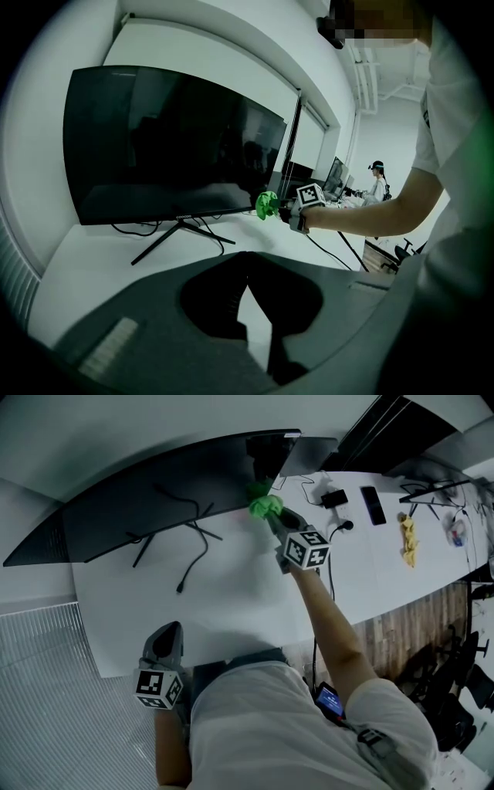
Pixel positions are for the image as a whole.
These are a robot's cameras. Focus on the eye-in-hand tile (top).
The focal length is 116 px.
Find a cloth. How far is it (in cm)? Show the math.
Location: (268, 205)
Opposite edges: (268, 190), (268, 216)
Apparent size = 216 − 190 = 26 px
Physical size ≈ 10.4 cm
Depth = focal length × physical size ÷ apparent size = 116 × 10.4 ÷ 26 = 46.4 cm
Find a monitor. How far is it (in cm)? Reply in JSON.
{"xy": [169, 146], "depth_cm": 22.0}
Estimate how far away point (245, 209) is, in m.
0.454
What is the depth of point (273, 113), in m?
0.328
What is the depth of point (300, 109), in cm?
90.4
